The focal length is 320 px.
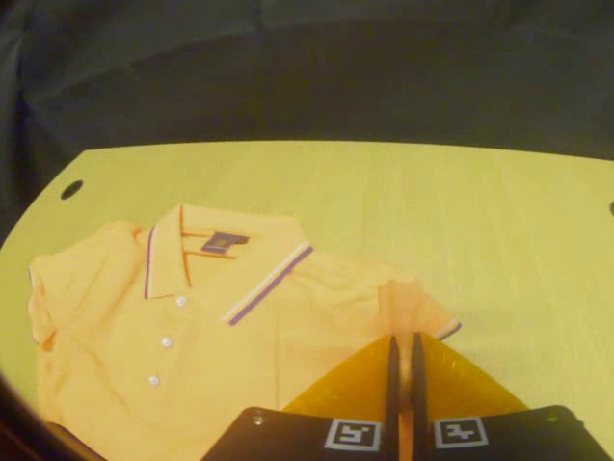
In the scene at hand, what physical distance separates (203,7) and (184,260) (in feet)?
1.305

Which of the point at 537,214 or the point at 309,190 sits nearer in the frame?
the point at 537,214

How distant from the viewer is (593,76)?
0.221m

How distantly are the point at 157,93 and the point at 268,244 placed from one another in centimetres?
40.8

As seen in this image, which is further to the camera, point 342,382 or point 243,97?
point 243,97

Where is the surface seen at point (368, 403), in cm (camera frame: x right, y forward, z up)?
(1.5, 8.5, -6.4)

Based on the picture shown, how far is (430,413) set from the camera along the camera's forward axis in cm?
7.4

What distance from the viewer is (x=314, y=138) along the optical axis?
17.03 inches

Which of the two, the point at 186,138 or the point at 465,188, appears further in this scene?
the point at 186,138

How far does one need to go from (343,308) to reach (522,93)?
1.206ft

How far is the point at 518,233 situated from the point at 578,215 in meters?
0.090

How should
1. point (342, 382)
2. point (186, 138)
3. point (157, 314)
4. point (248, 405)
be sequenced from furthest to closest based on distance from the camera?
point (186, 138)
point (157, 314)
point (248, 405)
point (342, 382)

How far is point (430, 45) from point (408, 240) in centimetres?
27.4

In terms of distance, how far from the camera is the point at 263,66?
375mm

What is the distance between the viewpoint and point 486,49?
0.267 meters

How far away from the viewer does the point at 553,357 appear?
5.88 inches

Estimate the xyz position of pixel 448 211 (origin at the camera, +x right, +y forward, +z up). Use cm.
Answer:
(13.5, 27.2, 2.0)

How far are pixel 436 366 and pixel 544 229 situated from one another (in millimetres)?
227

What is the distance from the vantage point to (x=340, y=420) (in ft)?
0.239

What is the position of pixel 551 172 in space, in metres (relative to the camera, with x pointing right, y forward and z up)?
(0.295, 0.283, 0.080)

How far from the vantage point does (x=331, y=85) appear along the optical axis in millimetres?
370

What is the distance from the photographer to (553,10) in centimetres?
18.5

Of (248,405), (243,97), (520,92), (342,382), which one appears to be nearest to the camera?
(342,382)
